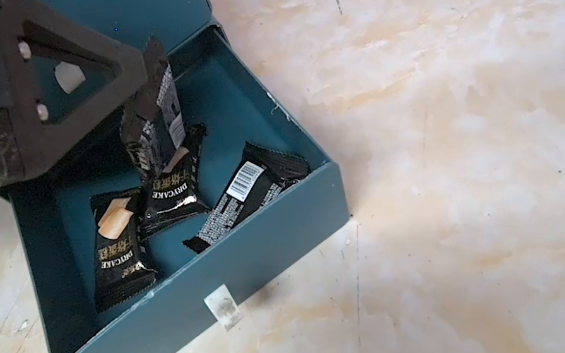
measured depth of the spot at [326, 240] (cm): 27.7
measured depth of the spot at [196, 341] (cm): 26.3
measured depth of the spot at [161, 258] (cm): 29.7
